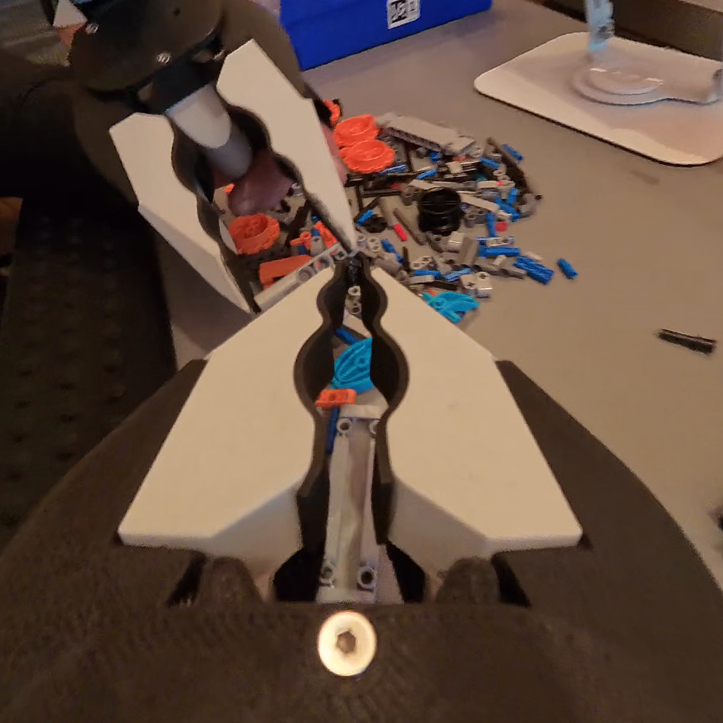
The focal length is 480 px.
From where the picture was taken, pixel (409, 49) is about 0.513 meters away.
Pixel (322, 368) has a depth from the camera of 0.104 meters.
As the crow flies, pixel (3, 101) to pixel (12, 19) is 4.793 meters.
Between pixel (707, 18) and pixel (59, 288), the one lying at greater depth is pixel (707, 18).
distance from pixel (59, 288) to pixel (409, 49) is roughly 0.452 meters
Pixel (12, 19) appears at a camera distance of 3.454 meters.
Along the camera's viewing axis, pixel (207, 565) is 0.063 meters out.
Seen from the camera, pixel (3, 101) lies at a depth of 0.286 meters.
